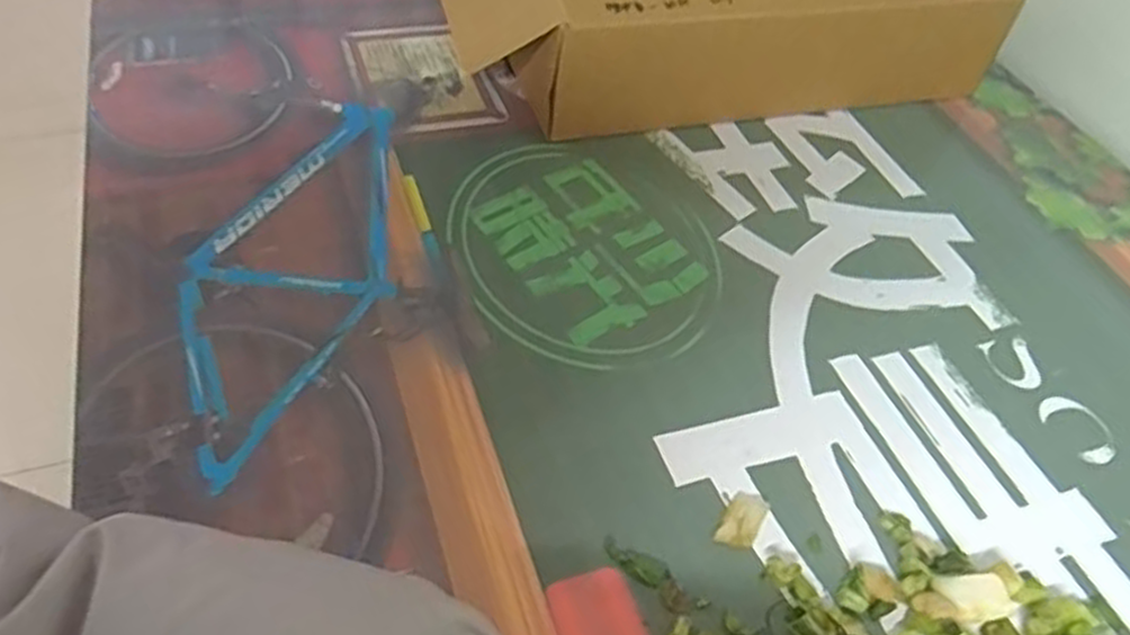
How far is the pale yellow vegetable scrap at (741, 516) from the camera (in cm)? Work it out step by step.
Edge pixels: (756, 494), (729, 546)
Physical span ~ 2.7 cm
Span in the image = sqrt((756 - 729)**2 + (546 - 494)**2) = 59 px
Focal length ~ 820 px
Distance = focal length * physical span / span in the image = 820 * 2.7 / 59 = 37.5 cm
